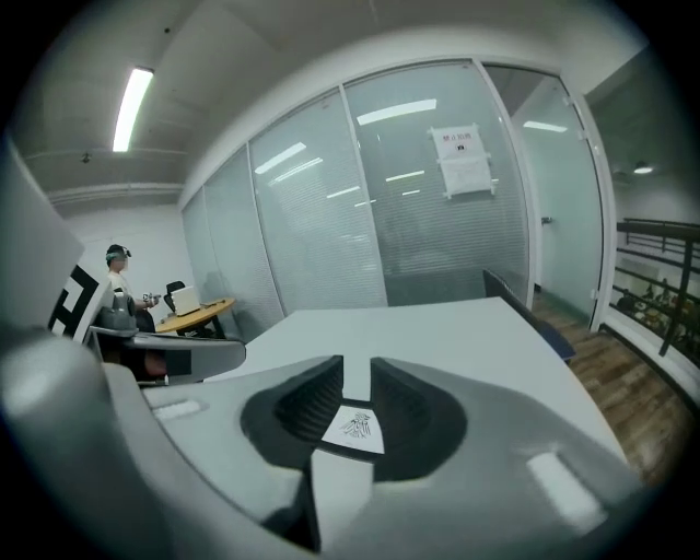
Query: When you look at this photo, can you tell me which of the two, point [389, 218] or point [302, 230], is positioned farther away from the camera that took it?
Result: point [302, 230]
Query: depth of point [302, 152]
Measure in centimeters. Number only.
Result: 120.4
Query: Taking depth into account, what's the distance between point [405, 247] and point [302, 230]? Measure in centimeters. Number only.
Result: 87.1
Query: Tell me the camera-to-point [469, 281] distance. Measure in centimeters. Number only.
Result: 105.2
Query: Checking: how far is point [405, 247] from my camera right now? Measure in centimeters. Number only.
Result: 115.0
